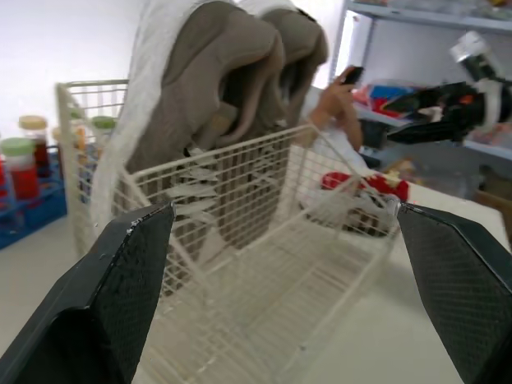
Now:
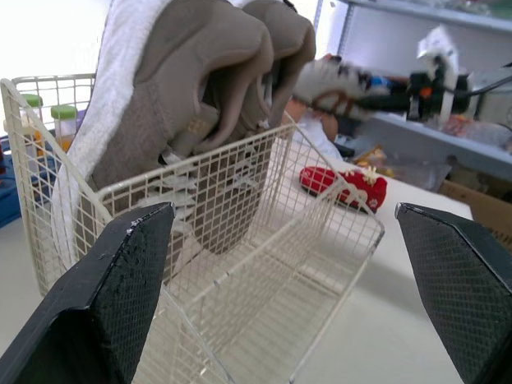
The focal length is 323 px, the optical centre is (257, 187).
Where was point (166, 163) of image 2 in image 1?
[190, 155]
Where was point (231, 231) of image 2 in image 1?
[252, 225]
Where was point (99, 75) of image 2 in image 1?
[131, 80]
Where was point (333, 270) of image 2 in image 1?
[352, 269]
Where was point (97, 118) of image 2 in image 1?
[130, 117]
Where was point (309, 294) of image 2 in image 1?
[328, 291]
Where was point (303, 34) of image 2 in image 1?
[315, 38]
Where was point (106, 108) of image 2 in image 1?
[138, 108]
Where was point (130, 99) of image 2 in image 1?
[158, 99]
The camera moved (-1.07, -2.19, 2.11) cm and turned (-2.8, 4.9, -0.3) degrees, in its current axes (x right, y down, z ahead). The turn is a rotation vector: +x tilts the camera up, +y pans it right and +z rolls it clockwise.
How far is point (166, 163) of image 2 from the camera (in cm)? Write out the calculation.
Match in image 1: (190, 155)
Lens distortion: small
Corrected for the turn = (190, 155) rotated by (2.8, -4.9, 0.3) degrees = (160, 138)
Parallax in y = 138 - 163 = -25 px
Pixels from centre = 138 - 187 = -49 px
Depth = (focal length * move down - pixels from centre * move ahead) / parallax = (323 * (-2.19) - (-49) * 2.11) / (-25) = (-707.37 - (-103.39)) / (-25) = -603.98 / (-25) = 24.2 cm
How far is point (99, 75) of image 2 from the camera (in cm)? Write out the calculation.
Match in image 1: (131, 80)
Lens distortion: small
Corrected for the turn = (131, 80) rotated by (2.8, -4.9, 0.3) degrees = (96, 57)
Parallax in y = 57 - 75 = -18 px
Pixels from centre = 57 - 187 = -130 px
Depth = (focal length * move down - pixels from centre * move ahead) / parallax = (323 * (-2.19) - (-130) * 2.11) / (-18) = (-707.37 - (-274.3)) / (-18) = -433.07 / (-18) = 24.1 cm
